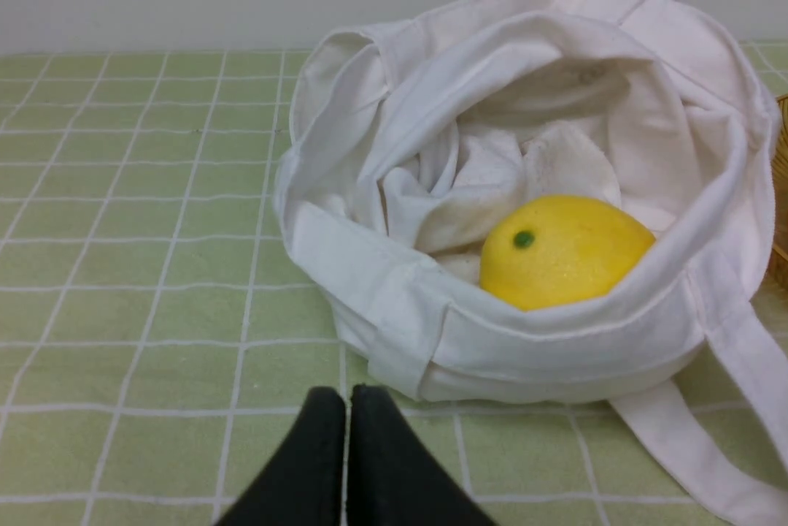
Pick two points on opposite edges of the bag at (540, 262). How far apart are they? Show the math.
True span ≈ 16.8 cm
Endpoints: (293, 262), (767, 262)
Span in pixels = 767 - 293 = 474 px
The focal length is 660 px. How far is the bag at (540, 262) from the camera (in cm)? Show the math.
Distance = focal length · true span / span in pixels = 660 · 16.8 / 474 = 23.4 cm
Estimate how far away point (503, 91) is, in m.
0.304
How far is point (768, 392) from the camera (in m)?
0.216
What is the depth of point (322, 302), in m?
0.334
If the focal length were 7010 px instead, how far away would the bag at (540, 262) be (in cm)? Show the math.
Distance = focal length · true span / span in pixels = 7010 · 16.8 / 474 = 248.5 cm
